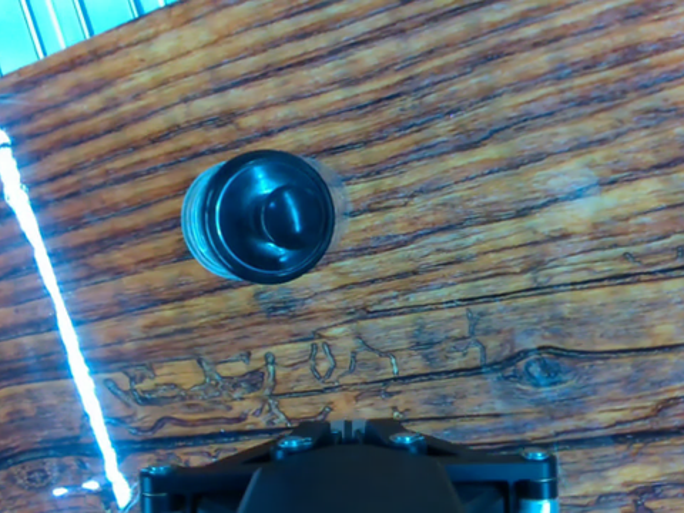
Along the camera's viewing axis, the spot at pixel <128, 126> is 43.9 cm out.
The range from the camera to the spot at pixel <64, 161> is 45.7 cm.
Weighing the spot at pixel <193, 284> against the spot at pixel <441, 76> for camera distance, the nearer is the spot at pixel <441, 76>.
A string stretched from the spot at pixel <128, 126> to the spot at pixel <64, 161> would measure 5.7 cm.
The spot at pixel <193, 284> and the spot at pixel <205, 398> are 8.2 cm apart.
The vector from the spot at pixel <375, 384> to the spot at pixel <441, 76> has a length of 19.7 cm.
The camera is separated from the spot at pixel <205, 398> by 45.5 cm.
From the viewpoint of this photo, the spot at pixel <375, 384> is 41.9 cm away.
